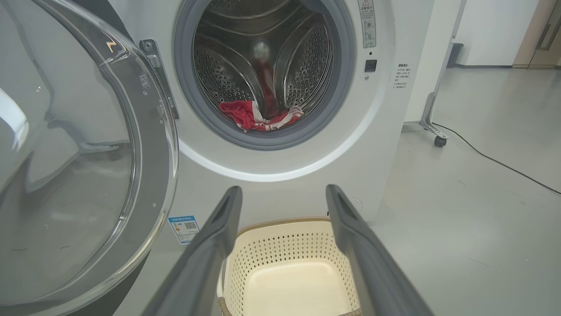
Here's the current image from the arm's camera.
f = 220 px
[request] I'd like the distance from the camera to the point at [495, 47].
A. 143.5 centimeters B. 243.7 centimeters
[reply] B.
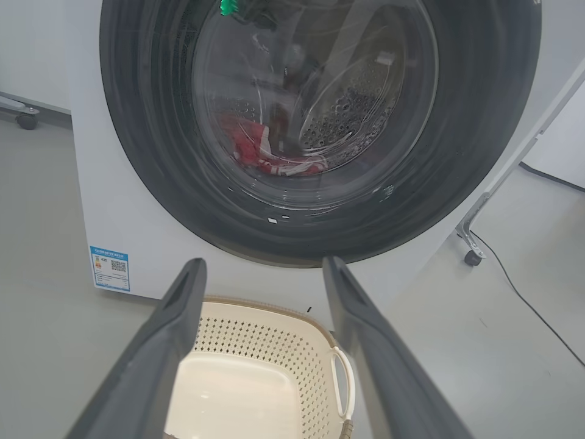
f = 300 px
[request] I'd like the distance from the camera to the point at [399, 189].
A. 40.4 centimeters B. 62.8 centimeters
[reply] A.
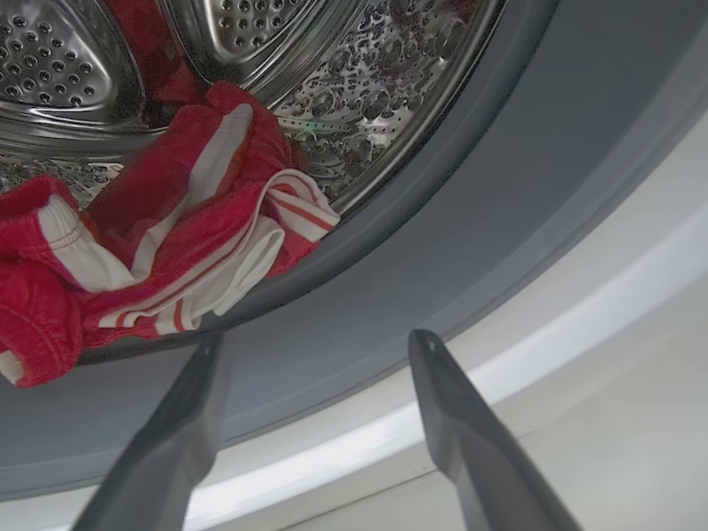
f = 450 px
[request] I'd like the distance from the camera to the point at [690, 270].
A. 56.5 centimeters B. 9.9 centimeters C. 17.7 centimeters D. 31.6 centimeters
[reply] C.
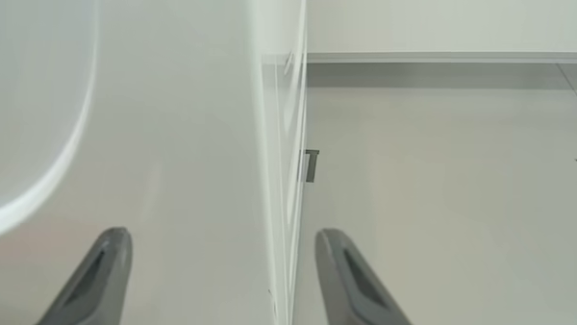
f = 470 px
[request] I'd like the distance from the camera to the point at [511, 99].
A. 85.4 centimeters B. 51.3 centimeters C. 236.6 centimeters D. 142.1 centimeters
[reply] A.
